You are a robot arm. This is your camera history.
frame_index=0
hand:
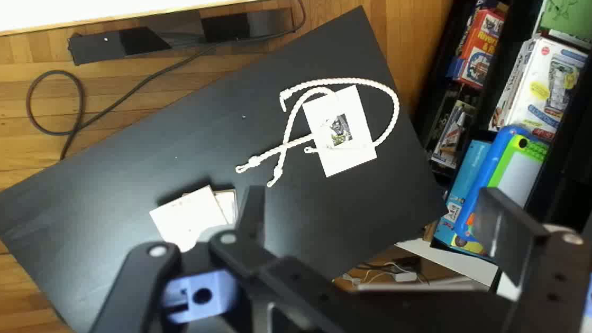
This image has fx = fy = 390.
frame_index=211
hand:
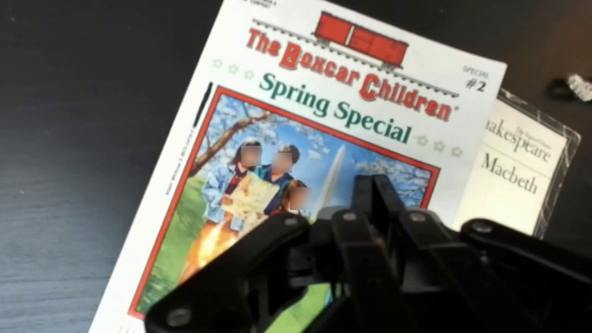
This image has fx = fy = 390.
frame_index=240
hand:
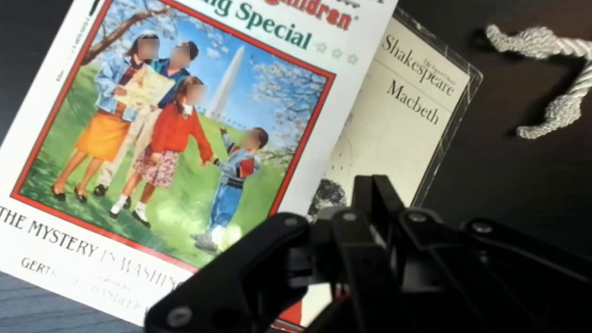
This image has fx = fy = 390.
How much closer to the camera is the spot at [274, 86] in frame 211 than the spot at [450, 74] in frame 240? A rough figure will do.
5cm
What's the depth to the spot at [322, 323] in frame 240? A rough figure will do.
around 9cm
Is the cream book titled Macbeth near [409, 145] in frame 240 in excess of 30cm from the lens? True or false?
false
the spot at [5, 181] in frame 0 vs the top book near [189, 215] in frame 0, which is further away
the spot at [5, 181] in frame 0
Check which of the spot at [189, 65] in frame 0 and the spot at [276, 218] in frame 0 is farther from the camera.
the spot at [189, 65] in frame 0
